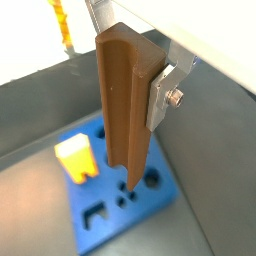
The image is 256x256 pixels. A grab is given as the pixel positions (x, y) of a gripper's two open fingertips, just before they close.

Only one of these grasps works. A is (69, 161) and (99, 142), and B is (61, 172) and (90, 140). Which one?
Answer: B

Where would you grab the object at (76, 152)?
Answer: [[58, 165], [95, 145]]

